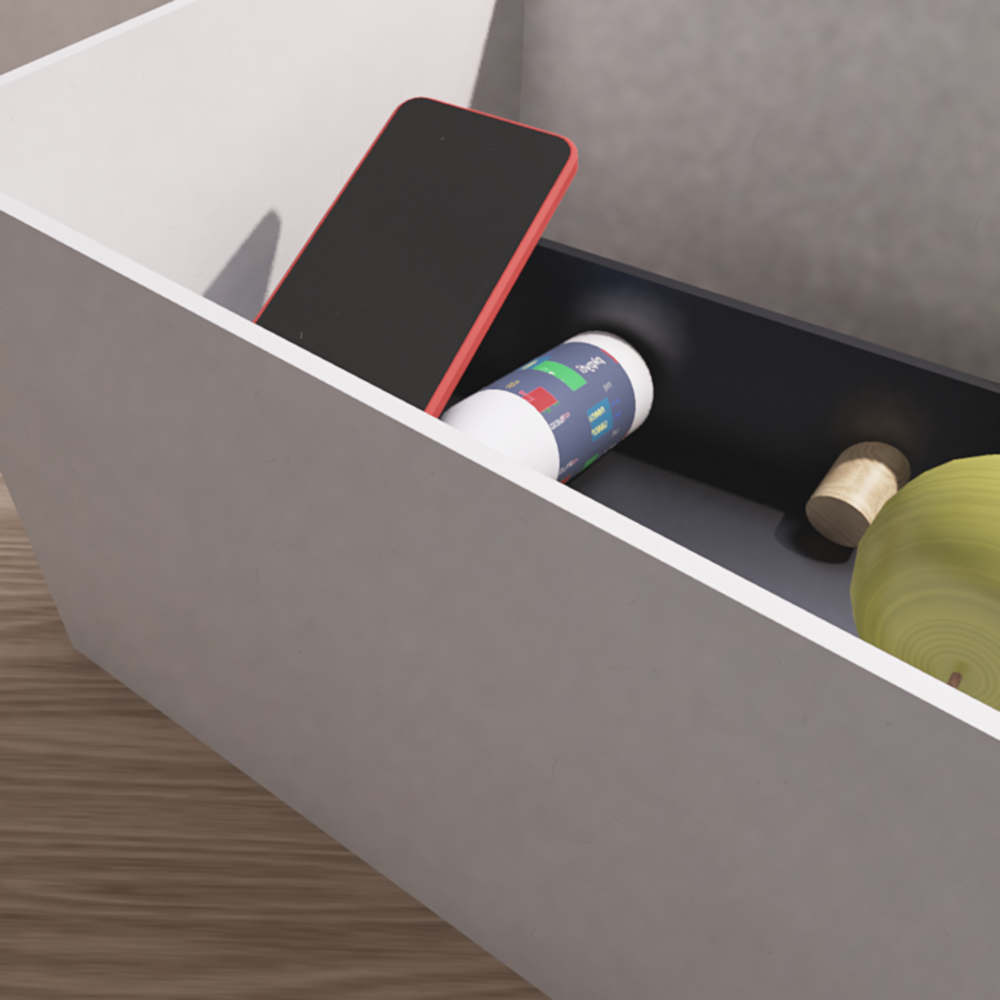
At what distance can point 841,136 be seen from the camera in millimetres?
446

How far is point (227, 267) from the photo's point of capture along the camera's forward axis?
1.359 feet

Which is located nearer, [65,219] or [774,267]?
[65,219]

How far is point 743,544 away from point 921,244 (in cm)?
14.3

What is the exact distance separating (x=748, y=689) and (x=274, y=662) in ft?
0.556

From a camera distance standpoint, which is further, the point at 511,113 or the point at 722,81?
the point at 511,113

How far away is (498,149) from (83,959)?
29.7 cm

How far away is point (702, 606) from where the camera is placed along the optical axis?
19.7 cm

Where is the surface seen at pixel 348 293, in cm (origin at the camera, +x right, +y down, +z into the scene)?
(-4.8, -6.5, 35.3)

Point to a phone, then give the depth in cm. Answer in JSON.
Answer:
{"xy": [421, 248], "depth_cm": 35.9}

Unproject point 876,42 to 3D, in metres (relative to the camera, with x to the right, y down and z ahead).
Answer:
(0.140, -0.170, 0.416)

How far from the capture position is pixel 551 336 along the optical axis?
468 mm

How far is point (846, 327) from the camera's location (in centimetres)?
49.7

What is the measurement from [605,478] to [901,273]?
5.93 inches

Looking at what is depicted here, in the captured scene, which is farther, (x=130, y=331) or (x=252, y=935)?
(x=252, y=935)

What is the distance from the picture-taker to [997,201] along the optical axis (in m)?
0.424

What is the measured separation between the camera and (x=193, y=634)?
14.04 inches

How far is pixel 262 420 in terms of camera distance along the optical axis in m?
0.250
